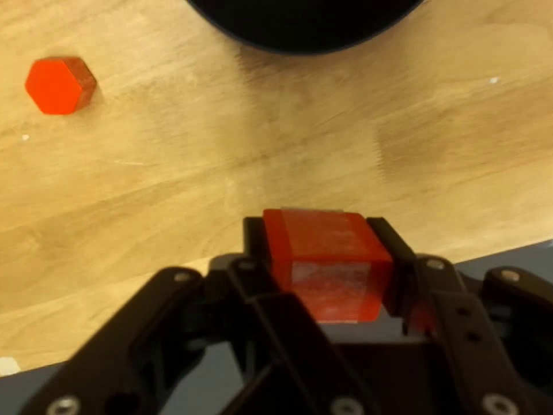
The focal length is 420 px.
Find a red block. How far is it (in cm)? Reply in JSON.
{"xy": [329, 259], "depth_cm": 13.4}
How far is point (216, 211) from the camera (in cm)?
35.0
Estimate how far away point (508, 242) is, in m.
0.356
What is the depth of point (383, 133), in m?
0.319
